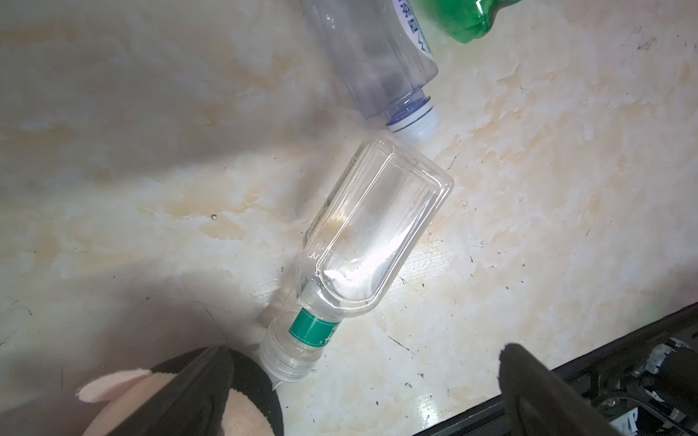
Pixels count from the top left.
Tell me if the point at (24,149) is farther away than the point at (527,34).
no
If you measured from the camera, would the point at (143,310) or the point at (663,311) be closer?
the point at (143,310)
How far off is the point at (527,34) from the point at (695,300) in cm?
39.1 cm
I'd like the distance from the camera to the point at (695,300). In cm, please.
34.4 cm
Give me the depth of the point at (598,401). In cm, please.
31.8 cm
